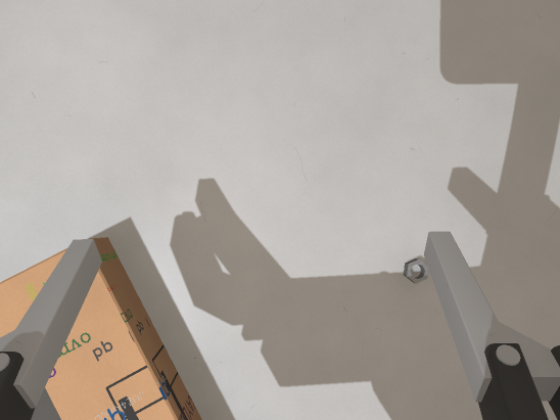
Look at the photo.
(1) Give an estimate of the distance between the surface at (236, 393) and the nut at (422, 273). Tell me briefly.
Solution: Estimated: 10.0 centimeters.
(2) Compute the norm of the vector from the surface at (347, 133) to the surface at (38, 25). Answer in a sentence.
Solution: The distance is about 15.0 centimeters.
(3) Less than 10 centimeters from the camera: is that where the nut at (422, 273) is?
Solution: no
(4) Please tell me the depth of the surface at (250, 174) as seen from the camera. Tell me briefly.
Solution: 20.7 centimeters or so.
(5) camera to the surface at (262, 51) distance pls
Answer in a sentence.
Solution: It's about 20.9 centimeters away.
